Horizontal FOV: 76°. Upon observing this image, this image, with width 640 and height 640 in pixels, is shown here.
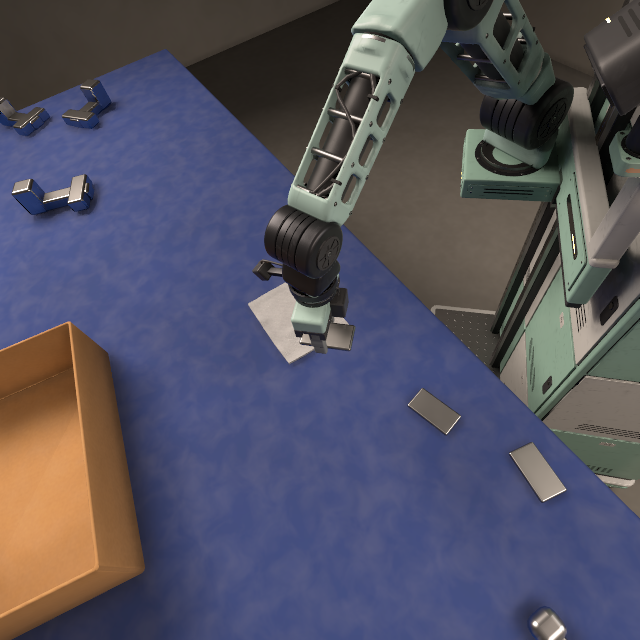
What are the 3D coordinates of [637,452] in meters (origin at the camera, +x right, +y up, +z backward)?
(0.781, -0.326, -1.011)

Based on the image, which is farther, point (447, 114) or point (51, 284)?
point (447, 114)

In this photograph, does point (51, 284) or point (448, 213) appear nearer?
point (51, 284)

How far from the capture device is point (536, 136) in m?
0.747

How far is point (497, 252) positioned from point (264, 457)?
159.6 cm

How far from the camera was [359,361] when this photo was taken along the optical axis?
86.1 cm

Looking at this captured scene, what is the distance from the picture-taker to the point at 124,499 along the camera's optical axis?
735 mm

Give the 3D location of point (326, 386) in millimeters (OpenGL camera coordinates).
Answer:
(13, -136, -840)

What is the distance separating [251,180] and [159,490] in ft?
2.852

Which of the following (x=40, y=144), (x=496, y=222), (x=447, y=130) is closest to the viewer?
(x=40, y=144)

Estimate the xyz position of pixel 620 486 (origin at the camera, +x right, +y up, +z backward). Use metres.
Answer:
(0.908, -0.503, -1.242)

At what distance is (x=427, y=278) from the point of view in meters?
1.905

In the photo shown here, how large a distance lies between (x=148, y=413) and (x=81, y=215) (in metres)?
0.733

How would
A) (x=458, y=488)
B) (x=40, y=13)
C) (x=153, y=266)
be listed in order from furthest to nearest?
(x=40, y=13)
(x=153, y=266)
(x=458, y=488)

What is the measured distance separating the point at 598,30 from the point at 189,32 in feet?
11.924

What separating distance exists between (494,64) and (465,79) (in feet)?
8.499

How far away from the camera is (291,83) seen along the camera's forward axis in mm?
2984

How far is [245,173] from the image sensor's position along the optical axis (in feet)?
4.088

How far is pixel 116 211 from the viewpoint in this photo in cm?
122.9

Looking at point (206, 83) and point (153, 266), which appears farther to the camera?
point (206, 83)

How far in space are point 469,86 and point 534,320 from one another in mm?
2246

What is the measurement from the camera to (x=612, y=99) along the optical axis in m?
0.382

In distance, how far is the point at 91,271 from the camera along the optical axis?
1.107 metres
